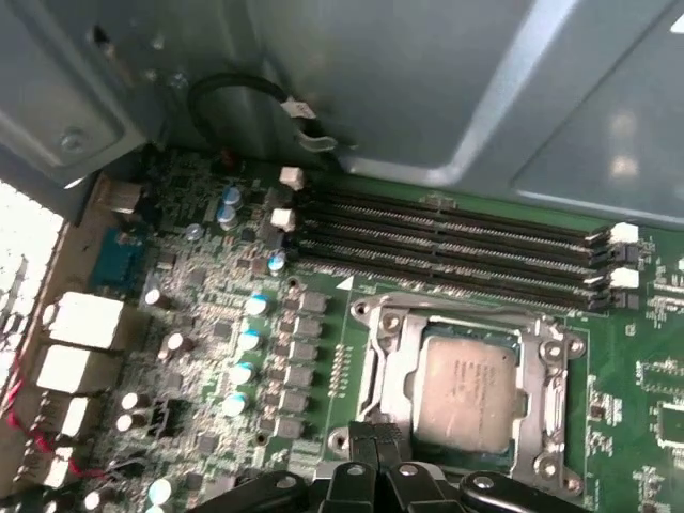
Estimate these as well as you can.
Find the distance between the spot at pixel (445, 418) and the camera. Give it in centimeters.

around 16.8 cm

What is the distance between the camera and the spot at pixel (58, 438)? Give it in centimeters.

around 15.7 cm

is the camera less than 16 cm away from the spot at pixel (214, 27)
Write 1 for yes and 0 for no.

1

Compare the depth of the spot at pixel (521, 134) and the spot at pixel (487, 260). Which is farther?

the spot at pixel (487, 260)

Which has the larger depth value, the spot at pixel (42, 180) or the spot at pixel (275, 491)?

the spot at pixel (42, 180)

